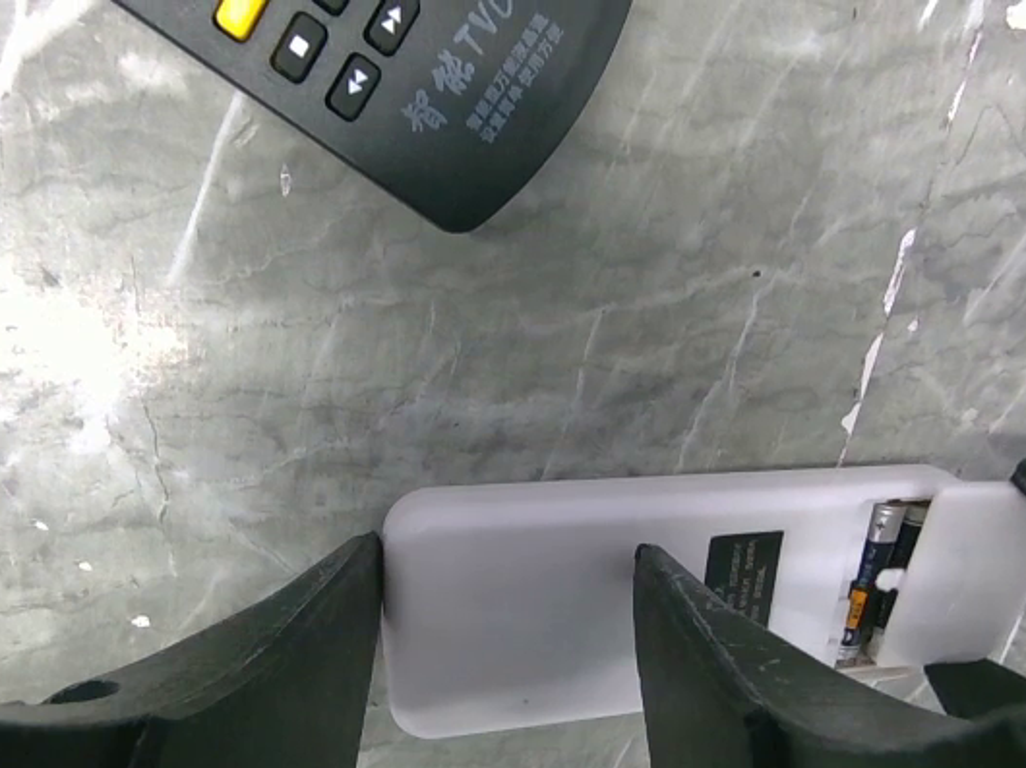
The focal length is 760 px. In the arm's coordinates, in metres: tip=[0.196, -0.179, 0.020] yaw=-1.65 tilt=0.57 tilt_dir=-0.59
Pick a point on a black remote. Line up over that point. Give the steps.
Black remote: pixel (442, 97)
Spot straight below the gripper: (511, 559)
Gap right in the picture ≈ -0.012 m
Gap up in the picture ≈ 0.081 m
Picture right, in the arm's axes = (cos(yaw), sin(yaw)) = (cos(-1.65), sin(-1.65)) = (-0.079, -0.997)
Picture up, in the arm's axes = (-sin(yaw), cos(yaw)) = (0.997, -0.079)
Move = gap right * picture right + gap up * picture up = -0.012 * (-0.079, -0.997) + 0.081 * (0.997, -0.079) = (0.082, 0.006) m
Target = tip + move = (0.196, -0.179) + (0.082, 0.006) = (0.278, -0.173) m
Length of the move = sqrt(0.082^2 + 0.006^2) = 0.082 m
Lined up already (within 0.02 m)? 0.082 >= 0.02, so no
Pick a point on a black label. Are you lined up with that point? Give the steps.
Black label: pixel (744, 561)
Spot straight below the gripper: (511, 559)
Gap right in the picture ≈ 0.049 m
Gap up in the picture ≈ -0.005 m
Picture right, in the arm's axes = (cos(yaw), sin(yaw)) = (cos(-1.65), sin(-1.65)) = (-0.079, -0.997)
Picture up, in the arm's axes = (-sin(yaw), cos(yaw)) = (0.997, -0.079)
Move = gap right * picture right + gap up * picture up = 0.049 * (-0.079, -0.997) + (-0.005) * (0.997, -0.079) = (-0.009, -0.048) m
Target = tip + move = (0.196, -0.179) + (-0.009, -0.048) = (0.187, -0.227) m
Length of the move = sqrt((-0.009)^2 + (-0.048)^2) = 0.049 m
Lined up (within 0.02 m)? 0.049 >= 0.02, so no
